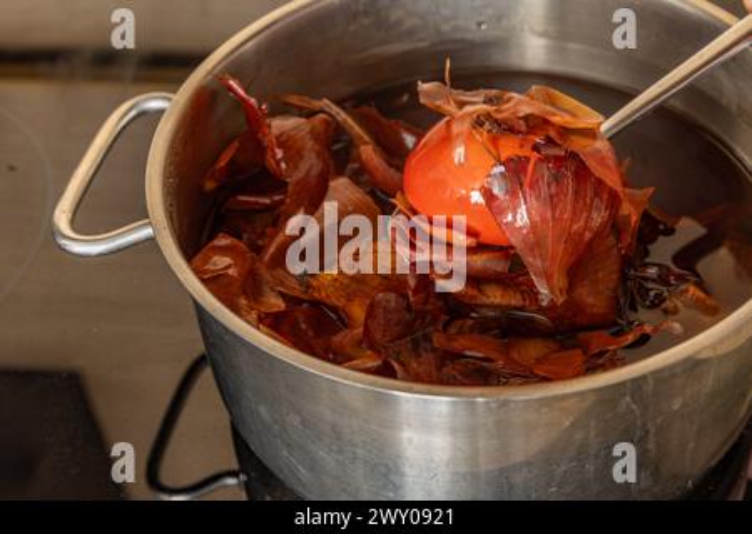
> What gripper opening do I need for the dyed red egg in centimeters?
4.3
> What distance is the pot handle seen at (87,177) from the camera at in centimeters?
76.9
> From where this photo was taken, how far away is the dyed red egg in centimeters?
74.9
